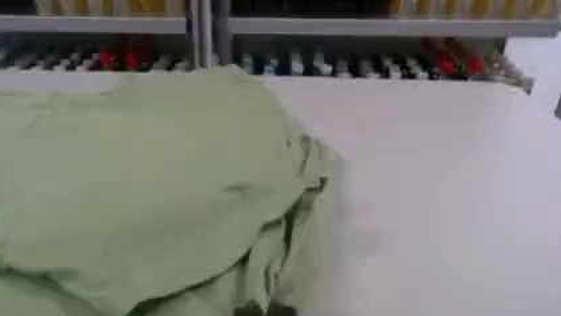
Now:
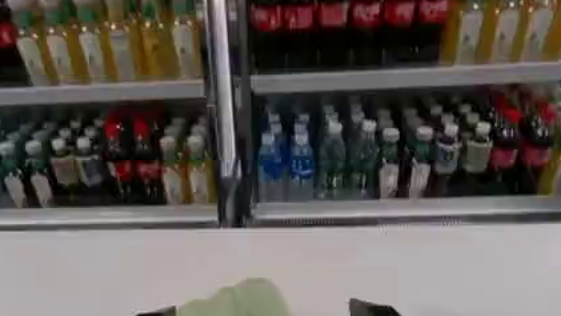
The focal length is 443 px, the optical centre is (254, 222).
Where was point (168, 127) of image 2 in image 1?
[156, 63]
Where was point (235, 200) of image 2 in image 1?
hidden
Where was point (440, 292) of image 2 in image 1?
[306, 102]
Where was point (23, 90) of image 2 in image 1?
[30, 17]
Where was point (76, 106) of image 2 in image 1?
[76, 37]
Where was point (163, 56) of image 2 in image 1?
out of view
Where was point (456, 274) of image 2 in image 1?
[321, 96]
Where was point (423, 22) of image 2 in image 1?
out of view
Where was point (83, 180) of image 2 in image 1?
hidden
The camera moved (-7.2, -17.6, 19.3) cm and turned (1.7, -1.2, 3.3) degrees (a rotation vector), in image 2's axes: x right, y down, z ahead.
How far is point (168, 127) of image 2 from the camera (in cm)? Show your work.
Match in image 1: (156, 63)
Lens distortion: small
Corrected for the turn = (156, 63) rotated by (-1.7, 1.2, -3.3) degrees = (158, 84)
Parallax in y = 84 − 127 = -43 px
Pixels from centre = 84 − 222 = -138 px
Depth = (focal length × move down − pixels from centre × move ahead) / parallax = (443 × (-17.6) − (-138) × 19.3) / (-43) = (-7796.8 − (-2663.4)) / (-43) = -5133.4 / (-43) = 119.4 cm
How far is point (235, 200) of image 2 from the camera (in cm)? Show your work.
Match in image 1: hidden, so can't triangulate
Depth by eye ≈ 107.2 cm
